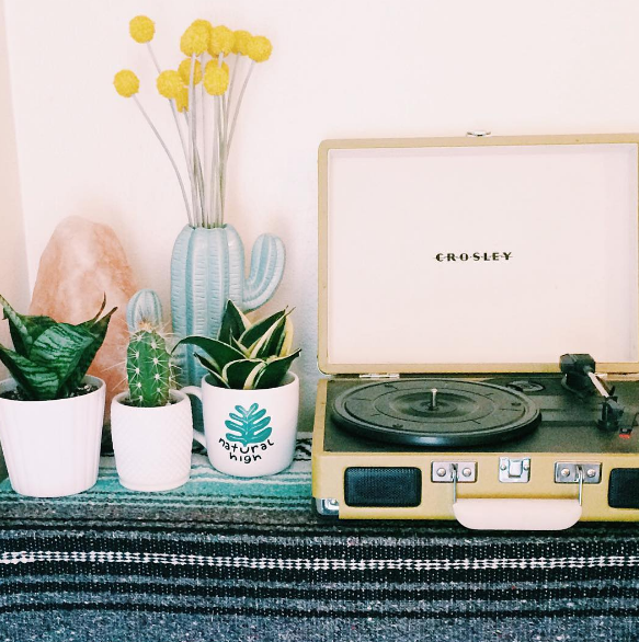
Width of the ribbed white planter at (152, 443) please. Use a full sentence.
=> From the image, the width of the ribbed white planter at (152, 443) is estimated at 78 millimetres.
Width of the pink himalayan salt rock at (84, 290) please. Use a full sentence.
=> From the image, the width of the pink himalayan salt rock at (84, 290) is estimated at 112 millimetres.
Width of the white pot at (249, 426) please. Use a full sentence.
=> From the image, the width of the white pot at (249, 426) is estimated at 86 millimetres.
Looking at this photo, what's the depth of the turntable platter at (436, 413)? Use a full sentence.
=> In this image, the depth of the turntable platter at (436, 413) is roughly 1121 millimetres.
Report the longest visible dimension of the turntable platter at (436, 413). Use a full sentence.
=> In real life, the turntable platter at (436, 413) is about 201 millimetres long.
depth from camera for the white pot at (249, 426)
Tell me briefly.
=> The depth of the white pot at (249, 426) is 1139 millimetres.
